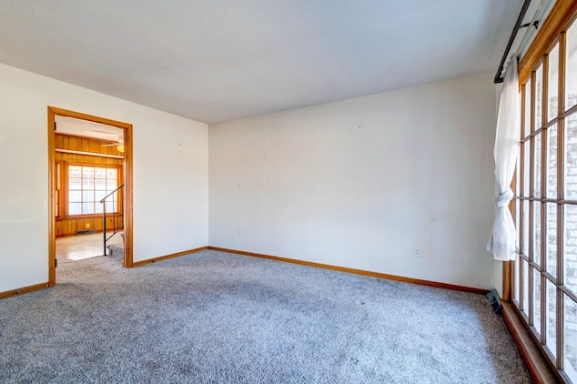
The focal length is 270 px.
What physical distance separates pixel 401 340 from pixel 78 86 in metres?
4.40

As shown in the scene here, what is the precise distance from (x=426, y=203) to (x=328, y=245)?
140cm

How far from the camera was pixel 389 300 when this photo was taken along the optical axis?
2745 mm

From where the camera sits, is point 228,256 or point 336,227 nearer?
point 336,227

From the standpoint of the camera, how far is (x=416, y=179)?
3.25m

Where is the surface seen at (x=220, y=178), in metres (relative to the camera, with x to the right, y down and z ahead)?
(-1.26, -0.25, 4.99)

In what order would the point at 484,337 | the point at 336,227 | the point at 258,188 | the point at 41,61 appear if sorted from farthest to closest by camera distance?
the point at 258,188 → the point at 336,227 → the point at 41,61 → the point at 484,337

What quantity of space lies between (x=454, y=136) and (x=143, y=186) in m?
4.24

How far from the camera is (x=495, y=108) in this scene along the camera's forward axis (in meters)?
2.83

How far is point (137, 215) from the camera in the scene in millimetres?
3988

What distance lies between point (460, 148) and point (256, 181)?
294 cm

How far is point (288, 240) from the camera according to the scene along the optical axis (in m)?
4.23

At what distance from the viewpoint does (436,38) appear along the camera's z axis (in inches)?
87.4

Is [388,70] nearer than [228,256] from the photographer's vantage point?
Yes

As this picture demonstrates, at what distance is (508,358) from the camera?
179 centimetres

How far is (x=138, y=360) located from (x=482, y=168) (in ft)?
11.7

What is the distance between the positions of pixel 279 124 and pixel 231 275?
240 cm

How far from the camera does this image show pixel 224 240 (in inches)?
195

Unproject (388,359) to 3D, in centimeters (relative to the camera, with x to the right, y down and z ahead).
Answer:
(66, 111, 178)

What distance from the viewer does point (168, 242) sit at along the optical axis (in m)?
4.45

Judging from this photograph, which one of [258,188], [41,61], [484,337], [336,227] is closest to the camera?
[484,337]

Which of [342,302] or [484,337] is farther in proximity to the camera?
[342,302]

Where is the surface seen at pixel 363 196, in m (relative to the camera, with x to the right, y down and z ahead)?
(1.00, 0.05, 3.57)
